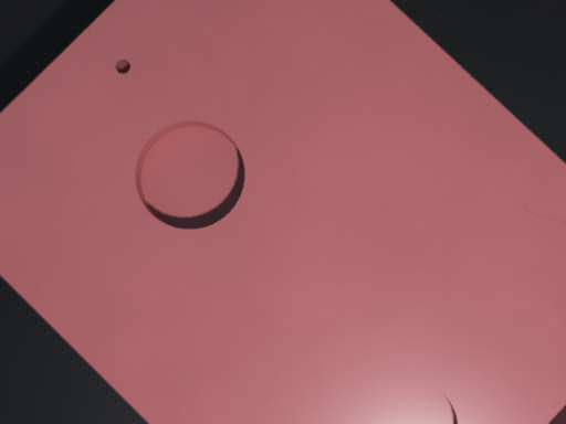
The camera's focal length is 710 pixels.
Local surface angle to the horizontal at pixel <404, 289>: 0 degrees
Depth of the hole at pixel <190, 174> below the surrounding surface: 1 cm
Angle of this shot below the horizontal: 85 degrees
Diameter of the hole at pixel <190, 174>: 3 cm
